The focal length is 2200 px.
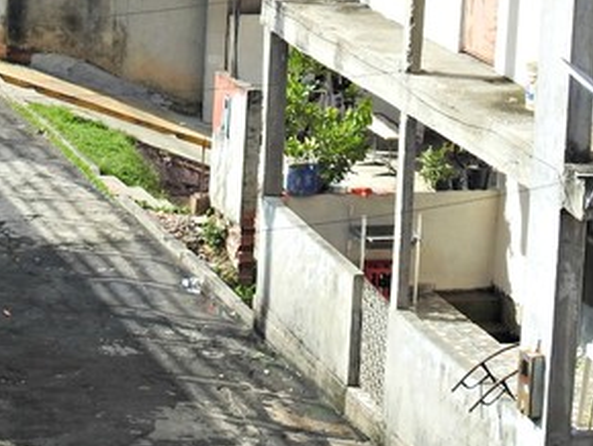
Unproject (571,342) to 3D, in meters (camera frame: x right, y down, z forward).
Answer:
(1.62, 0.70, 12.98)

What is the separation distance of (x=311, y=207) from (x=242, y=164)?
2045mm

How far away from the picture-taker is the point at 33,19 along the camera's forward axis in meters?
28.9

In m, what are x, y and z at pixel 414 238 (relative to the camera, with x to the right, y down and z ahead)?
(0.85, 0.11, 15.96)

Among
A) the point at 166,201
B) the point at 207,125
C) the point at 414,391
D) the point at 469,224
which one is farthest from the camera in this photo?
the point at 207,125

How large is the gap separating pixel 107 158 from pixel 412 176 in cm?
930

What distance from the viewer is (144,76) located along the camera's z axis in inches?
1151

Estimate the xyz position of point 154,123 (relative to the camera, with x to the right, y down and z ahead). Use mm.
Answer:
(-1759, -1227, 27242)

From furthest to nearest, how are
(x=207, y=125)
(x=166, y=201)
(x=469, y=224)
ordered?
1. (x=207, y=125)
2. (x=166, y=201)
3. (x=469, y=224)

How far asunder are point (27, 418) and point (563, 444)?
14.8ft

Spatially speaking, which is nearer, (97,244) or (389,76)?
(389,76)

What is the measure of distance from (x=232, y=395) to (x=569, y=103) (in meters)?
5.02

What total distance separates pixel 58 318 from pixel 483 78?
462 centimetres

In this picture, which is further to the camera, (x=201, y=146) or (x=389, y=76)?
(x=201, y=146)

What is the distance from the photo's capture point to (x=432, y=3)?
1689 centimetres

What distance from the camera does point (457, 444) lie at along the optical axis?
14443 mm

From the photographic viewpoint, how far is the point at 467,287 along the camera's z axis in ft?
60.2

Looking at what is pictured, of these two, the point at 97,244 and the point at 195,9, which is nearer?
the point at 97,244

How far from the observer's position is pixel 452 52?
645 inches

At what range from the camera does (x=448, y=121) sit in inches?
574

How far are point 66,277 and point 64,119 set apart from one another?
6.66 meters

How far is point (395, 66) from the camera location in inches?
619

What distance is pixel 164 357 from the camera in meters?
17.5
